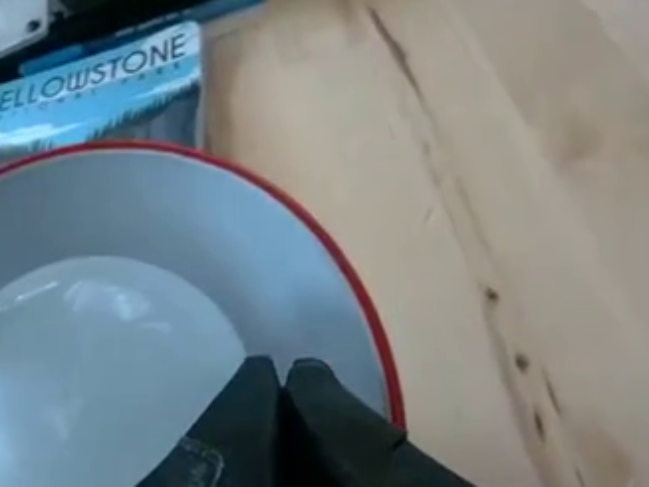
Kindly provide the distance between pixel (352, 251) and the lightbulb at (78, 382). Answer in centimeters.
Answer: 15.2
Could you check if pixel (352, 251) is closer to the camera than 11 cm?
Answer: No.
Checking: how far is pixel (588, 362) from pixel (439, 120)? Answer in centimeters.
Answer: 11.8
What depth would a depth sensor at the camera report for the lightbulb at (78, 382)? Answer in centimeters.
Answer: 12.6
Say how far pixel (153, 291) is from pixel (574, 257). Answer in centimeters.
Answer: 16.4
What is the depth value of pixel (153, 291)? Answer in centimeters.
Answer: 13.3
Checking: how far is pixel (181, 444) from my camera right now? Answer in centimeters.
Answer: 7.0
